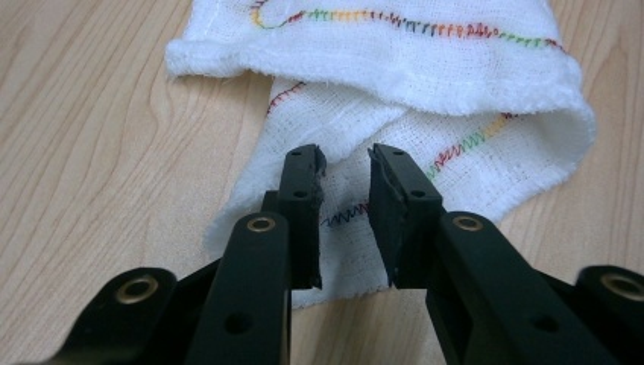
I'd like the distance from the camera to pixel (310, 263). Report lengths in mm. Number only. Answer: 77
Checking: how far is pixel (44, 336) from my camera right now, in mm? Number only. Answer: 102
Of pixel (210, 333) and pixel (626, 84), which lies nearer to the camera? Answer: pixel (210, 333)
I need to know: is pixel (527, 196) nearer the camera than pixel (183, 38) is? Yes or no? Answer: Yes
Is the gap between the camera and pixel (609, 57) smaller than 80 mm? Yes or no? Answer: No
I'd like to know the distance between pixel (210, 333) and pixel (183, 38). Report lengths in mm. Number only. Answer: 126
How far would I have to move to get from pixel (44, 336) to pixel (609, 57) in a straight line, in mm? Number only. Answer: 223
